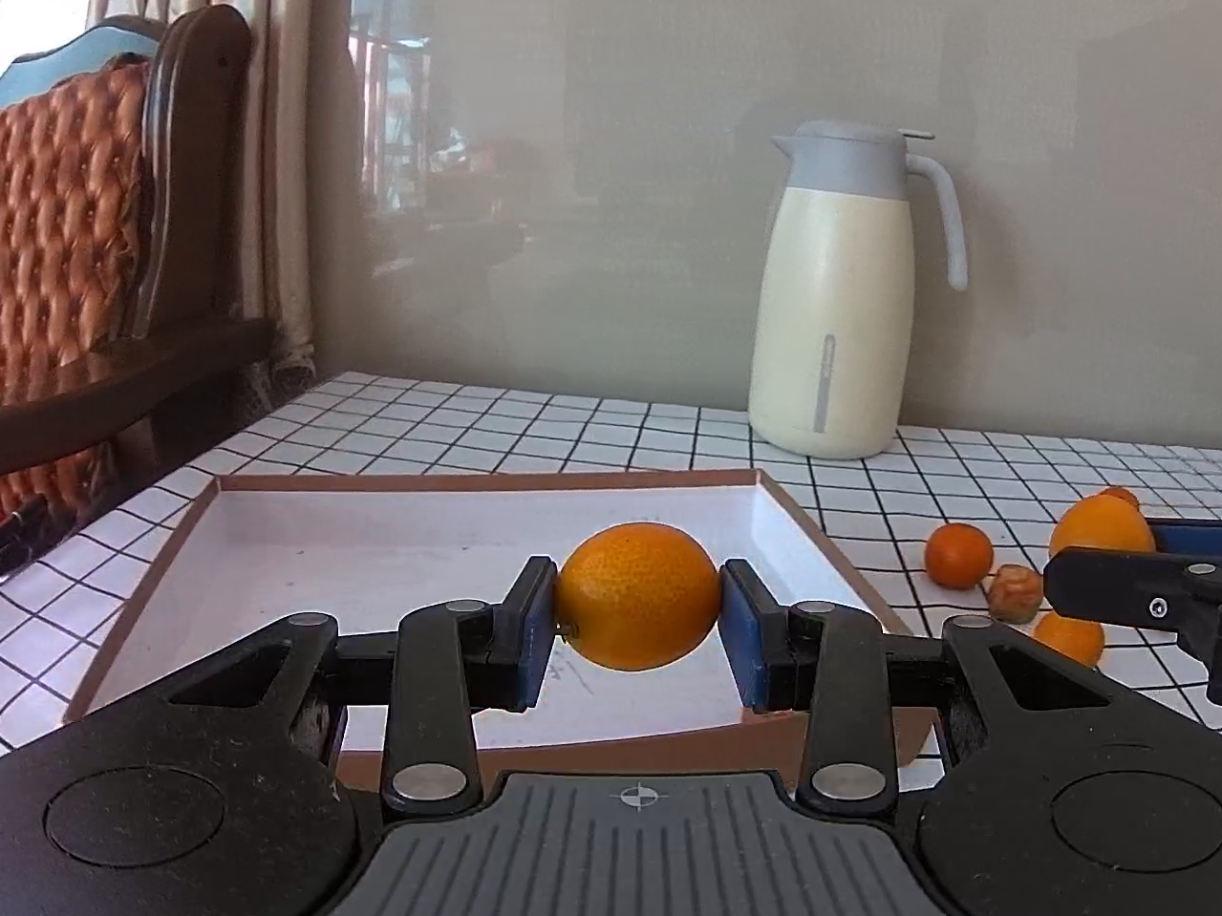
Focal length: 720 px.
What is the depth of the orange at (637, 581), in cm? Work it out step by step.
True size ~ 3.0 cm
Endpoints: (637, 522), (637, 670)
Size in pixels = 670 - 522 = 148 px
Depth = focal length * true size / size in pixels = 720 * 3.0 / 148 = 14.6 cm
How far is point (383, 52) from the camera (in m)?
0.66
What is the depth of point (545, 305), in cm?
71.8
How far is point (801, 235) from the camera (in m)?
0.55
